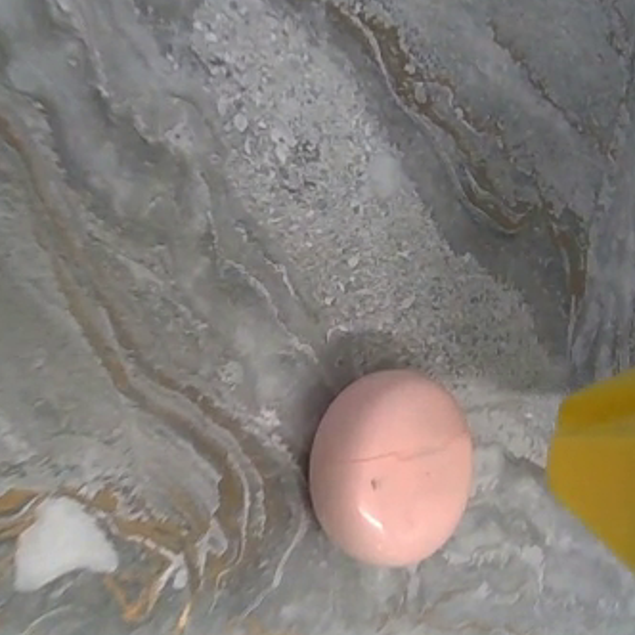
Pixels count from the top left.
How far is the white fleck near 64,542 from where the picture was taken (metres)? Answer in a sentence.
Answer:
The white fleck near 64,542 has a depth from the camera of 0.152 metres.
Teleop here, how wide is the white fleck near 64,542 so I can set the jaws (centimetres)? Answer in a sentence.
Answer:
The true width of the white fleck near 64,542 is 1.7 centimetres.
